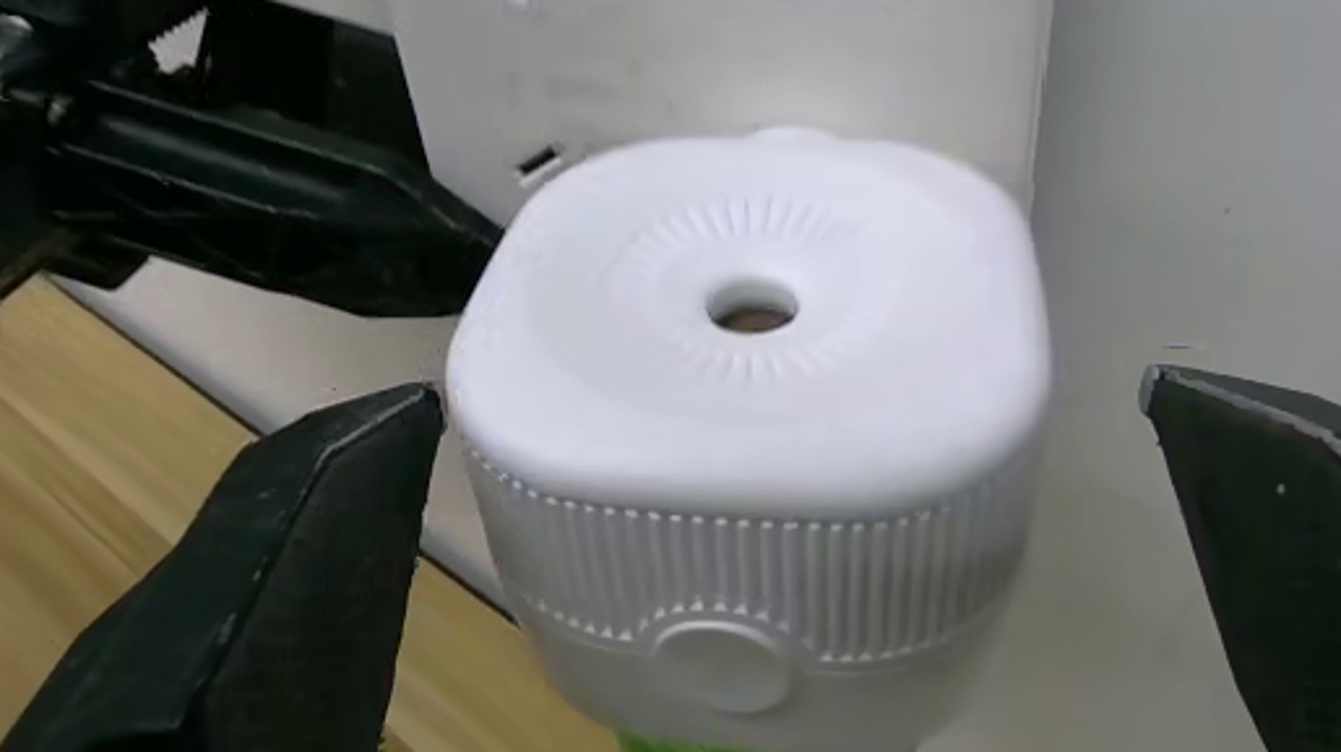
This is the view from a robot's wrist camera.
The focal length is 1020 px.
**Question:** the white ribbed cap, width
**Answer:** 5.3 cm

**Question:** How far into the scene is the white ribbed cap, counting from the camera?
**Answer:** 8.5 cm

